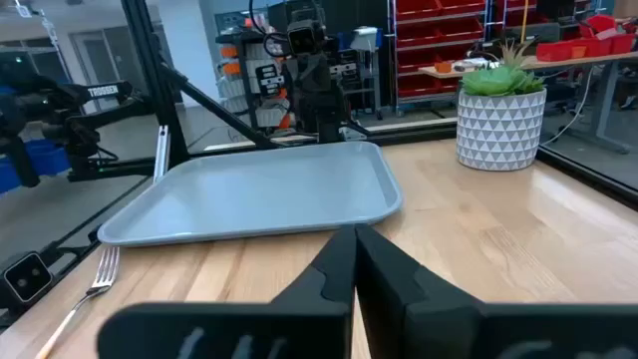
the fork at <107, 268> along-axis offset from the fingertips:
24.8 cm
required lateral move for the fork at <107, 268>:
Left
